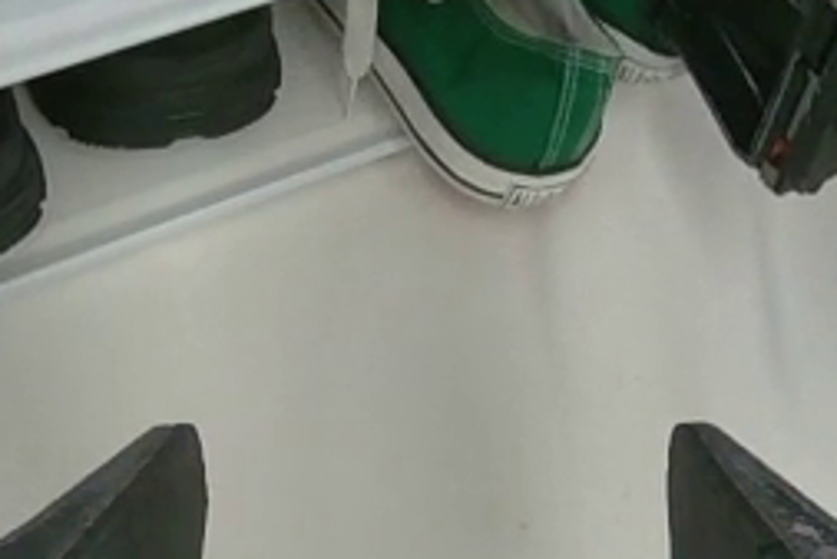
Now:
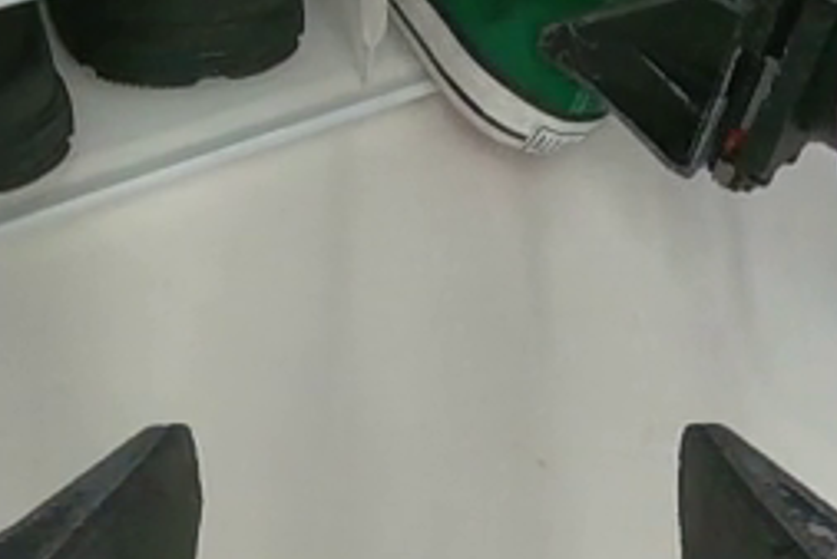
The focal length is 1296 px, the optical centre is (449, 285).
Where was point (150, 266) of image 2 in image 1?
[128, 328]
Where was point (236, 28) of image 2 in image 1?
[209, 88]
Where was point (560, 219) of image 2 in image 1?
[544, 271]
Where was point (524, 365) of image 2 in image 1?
[507, 421]
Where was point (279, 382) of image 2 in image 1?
[259, 444]
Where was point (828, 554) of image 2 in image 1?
on the gripper
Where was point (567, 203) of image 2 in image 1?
[551, 254]
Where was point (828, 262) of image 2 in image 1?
[817, 309]
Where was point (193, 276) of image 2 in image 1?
[171, 337]
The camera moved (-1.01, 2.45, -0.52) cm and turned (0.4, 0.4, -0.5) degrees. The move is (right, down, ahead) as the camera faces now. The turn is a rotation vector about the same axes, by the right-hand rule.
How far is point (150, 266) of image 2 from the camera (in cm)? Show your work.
In image 1: (128, 328)
Lens distortion: small
Without the rotation = (128, 328) rotated by (-0.4, -0.4, 0.5) degrees = (118, 334)
Parallax in y = 334 - 266 = 68 px
Pixels from centre = 334 - 285 = 49 px
Depth = (focal length * move down - pixels from centre * move ahead) / parallax = (1296 * 2.45 - 49 * (-0.52)) / 68 = (3175.2 - (-25.48)) / 68 = 3200.68 / 68 = 47.1 cm
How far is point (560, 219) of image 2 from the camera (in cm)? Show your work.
In image 1: (544, 271)
Lens distortion: small
Without the rotation = (544, 271) rotated by (-0.4, -0.4, 0.5) degrees = (535, 281)
Parallax in y = 281 - 219 = 62 px
Pixels from centre = 281 - 285 = -4 px
Depth = (focal length * move down - pixels from centre * move ahead) / parallax = (1296 * 2.45 - (-4) * (-0.52)) / 62 = (3175.2 - 2.08) / 62 = 3173.12 / 62 = 51.2 cm
